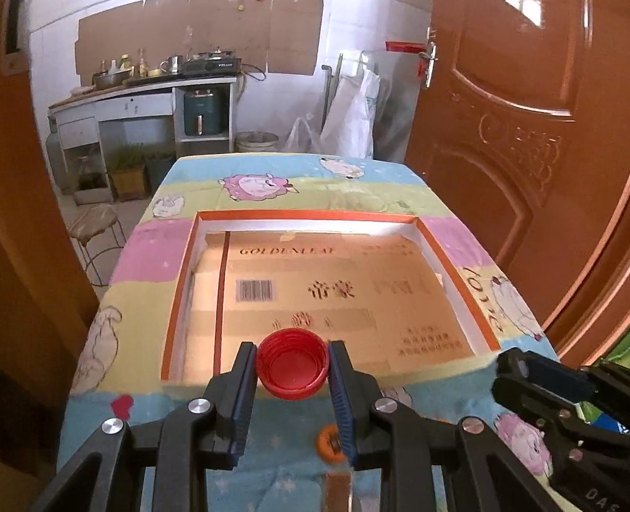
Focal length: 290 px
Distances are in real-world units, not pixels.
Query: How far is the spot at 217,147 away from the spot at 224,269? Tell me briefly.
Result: About 153.4cm.
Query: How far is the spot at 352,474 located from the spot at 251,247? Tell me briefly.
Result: Just about 26.4cm.
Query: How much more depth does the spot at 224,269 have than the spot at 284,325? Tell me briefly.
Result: Around 4.2cm deeper.
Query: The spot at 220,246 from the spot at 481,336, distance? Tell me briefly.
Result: approx 31.2cm
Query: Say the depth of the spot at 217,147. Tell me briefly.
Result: It's about 159.9cm away.
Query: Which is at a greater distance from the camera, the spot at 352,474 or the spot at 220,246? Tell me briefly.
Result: The spot at 220,246.
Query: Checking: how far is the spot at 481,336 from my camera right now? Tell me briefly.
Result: Somewhere near 26.0cm.
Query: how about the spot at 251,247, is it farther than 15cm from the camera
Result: yes
